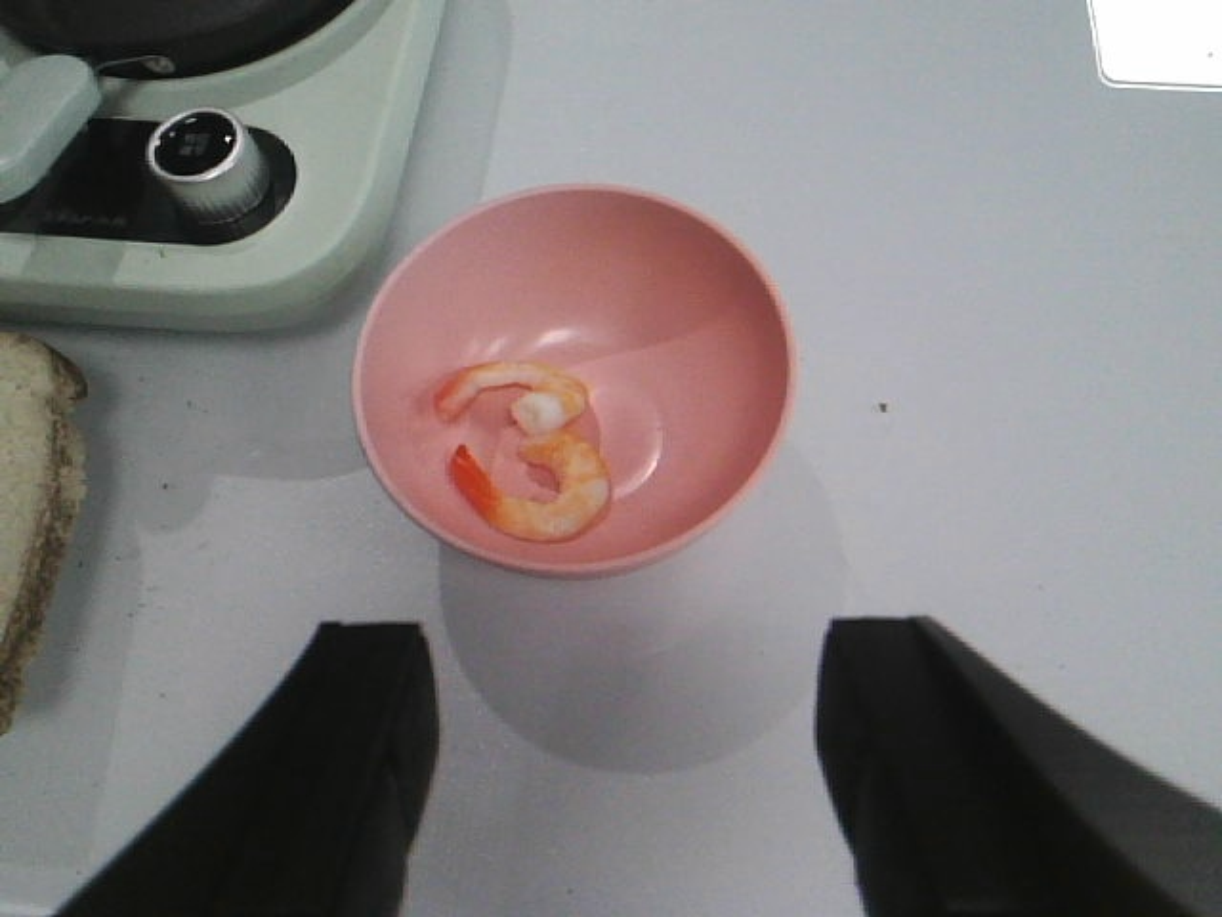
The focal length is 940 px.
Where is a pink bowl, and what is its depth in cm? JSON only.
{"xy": [613, 285], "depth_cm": 33.6}
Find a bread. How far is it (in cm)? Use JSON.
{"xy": [41, 381], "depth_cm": 31.6}
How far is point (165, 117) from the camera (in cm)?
33.8
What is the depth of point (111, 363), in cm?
36.5
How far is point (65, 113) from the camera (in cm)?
29.7
